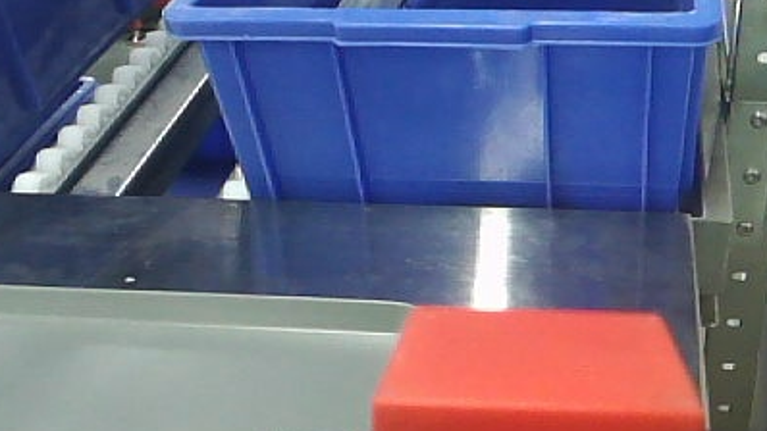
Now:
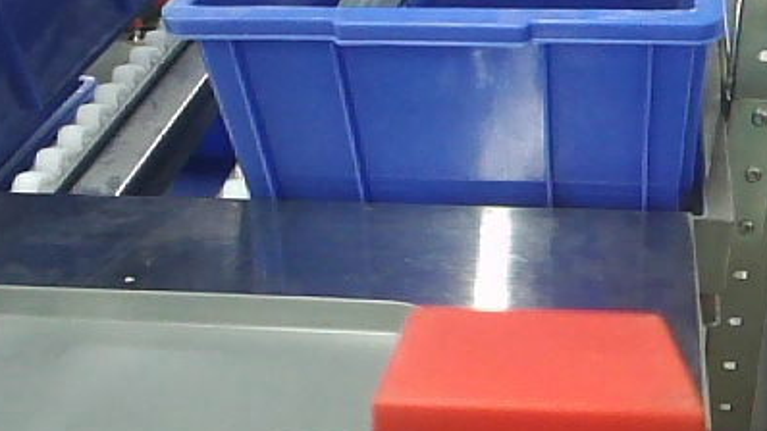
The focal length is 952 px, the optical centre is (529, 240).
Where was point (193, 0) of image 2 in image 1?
[194, 2]
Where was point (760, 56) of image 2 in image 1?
[759, 58]
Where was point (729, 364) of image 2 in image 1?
[728, 365]
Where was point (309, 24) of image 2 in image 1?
[309, 25]
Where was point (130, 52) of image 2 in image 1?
[130, 53]
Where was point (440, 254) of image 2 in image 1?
[440, 255]
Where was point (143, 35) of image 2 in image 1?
[143, 36]
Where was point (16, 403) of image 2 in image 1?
[17, 402]
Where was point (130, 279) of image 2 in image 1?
[130, 280]
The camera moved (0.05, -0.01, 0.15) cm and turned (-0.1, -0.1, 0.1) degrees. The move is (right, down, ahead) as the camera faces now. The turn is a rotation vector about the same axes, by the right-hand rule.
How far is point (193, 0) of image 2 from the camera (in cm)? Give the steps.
In image 1: (194, 2)
Lens distortion: small
Without the rotation = (194, 2) rotated by (0.1, 0.1, -0.1) degrees = (195, 1)
Disparity in x = 195 - 193 = 2 px, too small to triangulate
Depth by eye: about 62.5 cm
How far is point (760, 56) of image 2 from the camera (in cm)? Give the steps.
In image 1: (759, 58)
Lens distortion: small
Without the rotation = (759, 58) rotated by (0.1, 0.1, -0.1) degrees = (761, 56)
Disparity in x = 761 - 760 = 1 px, too small to triangulate
Depth by eye: about 73.7 cm
